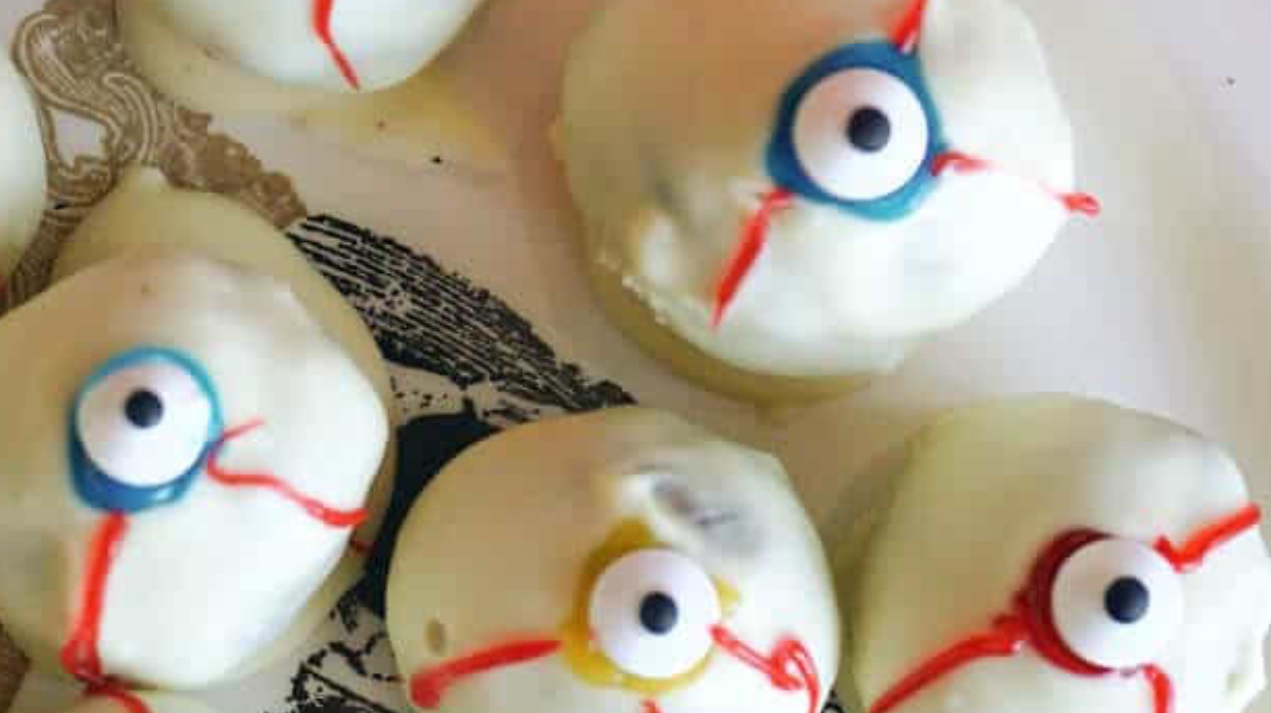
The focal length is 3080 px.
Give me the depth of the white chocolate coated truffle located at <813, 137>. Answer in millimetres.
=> 240 mm
